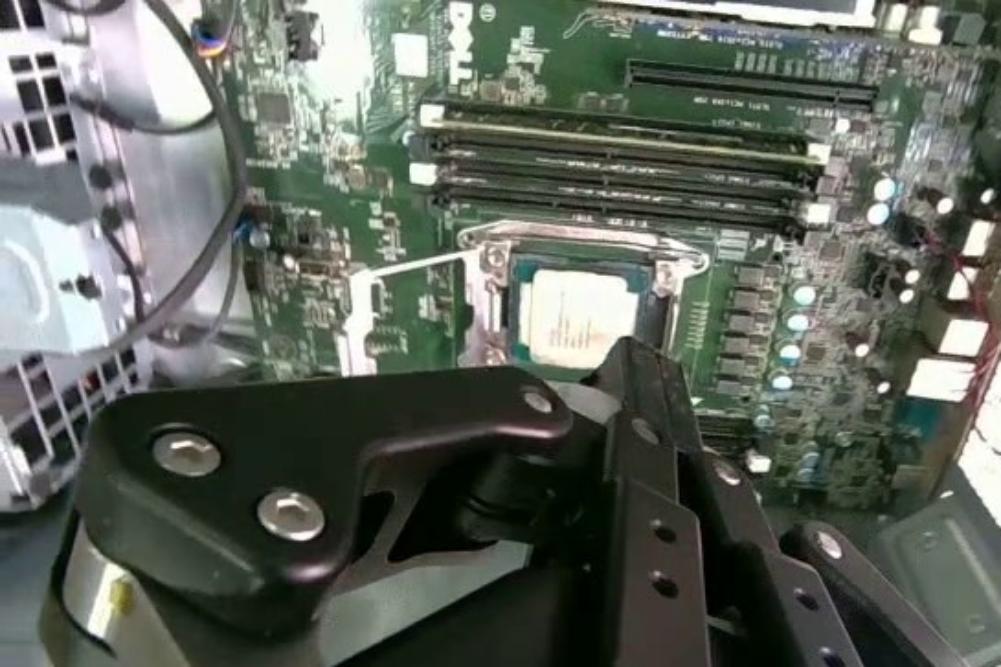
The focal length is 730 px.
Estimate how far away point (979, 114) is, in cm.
26.7
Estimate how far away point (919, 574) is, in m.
0.282
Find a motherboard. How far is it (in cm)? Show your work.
Location: (520, 180)
Opposite edges: (249, 250), (998, 255)
Size in pixels = sqrt((998 - 249)^2 + (255 - 250)^2) = 749 px
Real size: about 30.3 cm
Depth = focal length * real size / size in pixels = 730 * 30.3 / 749 = 29.5 cm
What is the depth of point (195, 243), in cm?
32.0
